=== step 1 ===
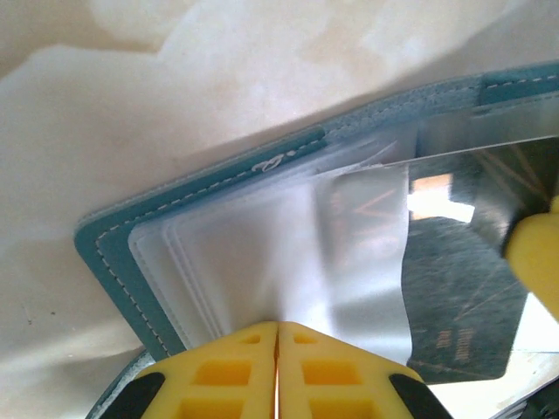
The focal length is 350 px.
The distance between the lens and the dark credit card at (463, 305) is 12 cm.
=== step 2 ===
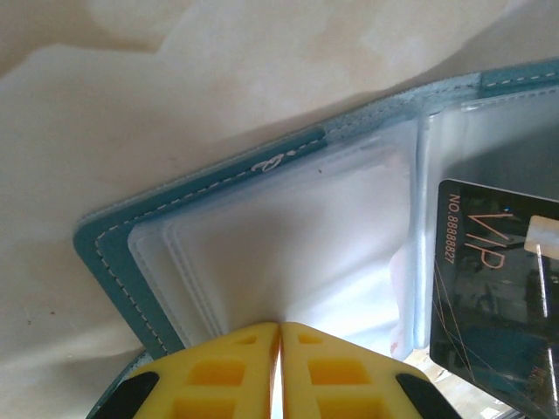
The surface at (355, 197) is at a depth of 8 cm.
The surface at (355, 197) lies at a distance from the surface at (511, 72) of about 6 cm.
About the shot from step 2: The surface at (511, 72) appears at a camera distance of 9 cm.
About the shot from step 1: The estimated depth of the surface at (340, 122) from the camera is 8 cm.
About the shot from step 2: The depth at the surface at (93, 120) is 6 cm.
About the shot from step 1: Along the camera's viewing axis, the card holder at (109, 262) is 7 cm out.
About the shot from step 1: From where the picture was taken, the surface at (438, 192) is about 9 cm away.
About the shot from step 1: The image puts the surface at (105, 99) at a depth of 6 cm.
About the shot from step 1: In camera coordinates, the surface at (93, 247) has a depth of 7 cm.
